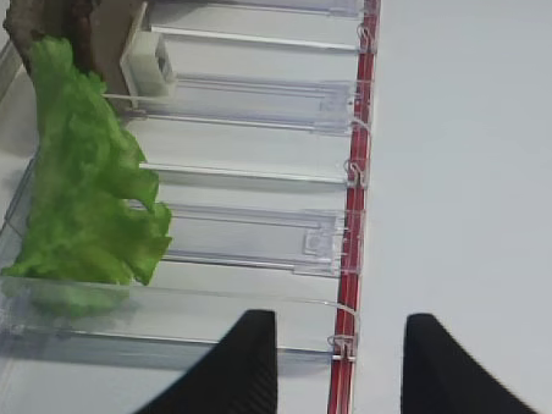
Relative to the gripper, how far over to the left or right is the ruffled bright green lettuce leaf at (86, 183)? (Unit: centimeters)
11.1cm to the left, roughly.
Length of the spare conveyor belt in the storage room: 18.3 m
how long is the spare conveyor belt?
18.3 m
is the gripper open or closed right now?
It's open, with a clear gap between the two dark fingers.
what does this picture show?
A ruffled green lettuce leaf lies at the left of a clear plastic rack with a dark red strip along its right side, on a white surface, with two dark gripper fingers at the bottom.
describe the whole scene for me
A clear plastic rack with several crossbars sits on a white surface, with a dark red strip running down its right side. A bright green ruffled leaf lies on the left, with something brown and a small white block near the top left. Two dark gripper fingers poke in from the bottom edge, and the right side of the surface is bare.
